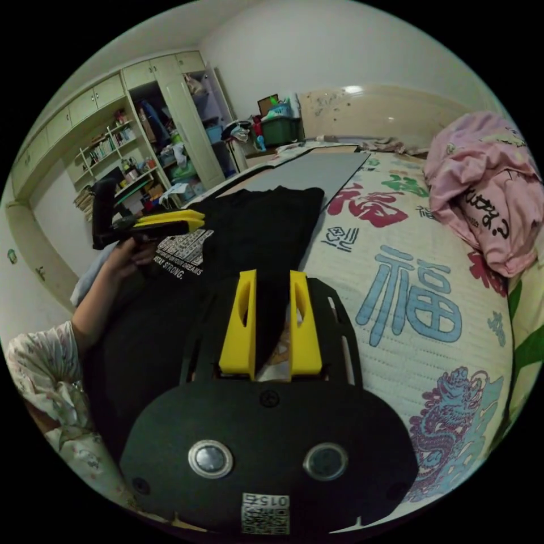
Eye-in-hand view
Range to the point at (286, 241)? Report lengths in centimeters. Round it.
33 cm
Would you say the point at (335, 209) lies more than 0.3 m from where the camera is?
yes
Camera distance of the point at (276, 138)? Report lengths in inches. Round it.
79 in
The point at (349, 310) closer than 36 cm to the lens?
yes
